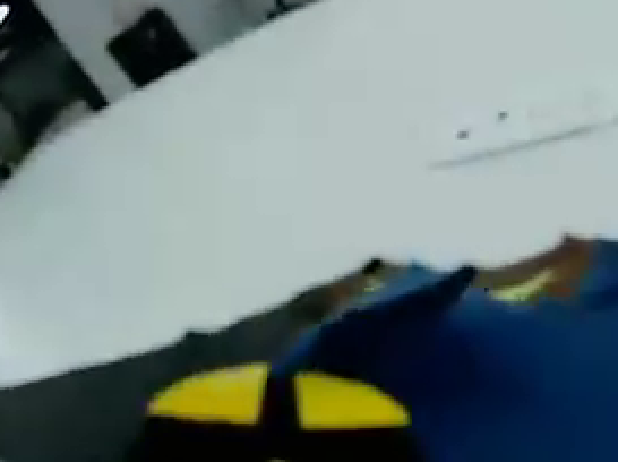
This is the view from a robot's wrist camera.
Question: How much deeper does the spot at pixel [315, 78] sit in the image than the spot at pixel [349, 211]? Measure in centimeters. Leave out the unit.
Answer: 24

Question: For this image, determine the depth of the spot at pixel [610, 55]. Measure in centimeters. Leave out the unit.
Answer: 31

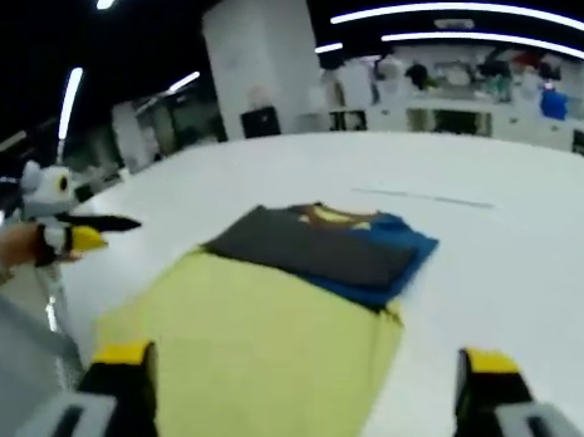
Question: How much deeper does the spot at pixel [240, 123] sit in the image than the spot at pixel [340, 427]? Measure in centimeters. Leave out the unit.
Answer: 289

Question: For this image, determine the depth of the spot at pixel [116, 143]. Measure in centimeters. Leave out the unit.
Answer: 473

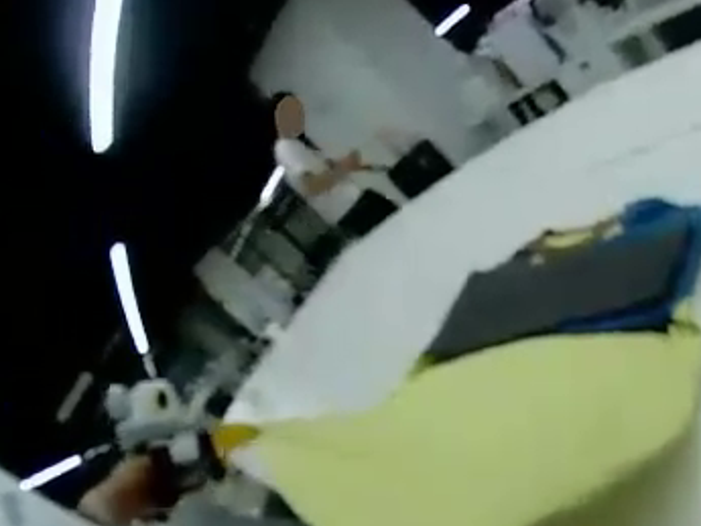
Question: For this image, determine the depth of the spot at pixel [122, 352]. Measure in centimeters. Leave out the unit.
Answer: 562

